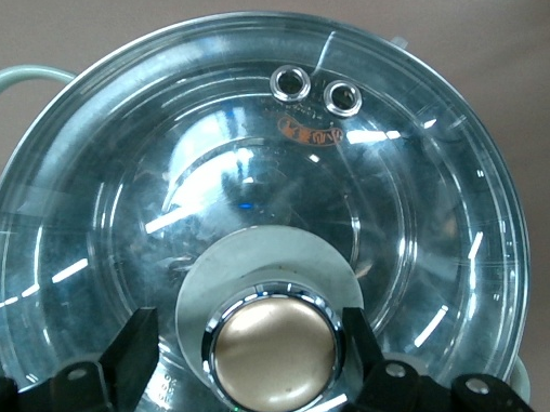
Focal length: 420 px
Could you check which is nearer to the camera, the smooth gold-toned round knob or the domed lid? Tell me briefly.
The smooth gold-toned round knob.
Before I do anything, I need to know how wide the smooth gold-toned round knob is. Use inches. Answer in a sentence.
It measures about 1.4 in.
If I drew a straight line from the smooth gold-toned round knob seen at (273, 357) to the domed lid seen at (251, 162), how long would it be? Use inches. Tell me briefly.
3.6 in or so.
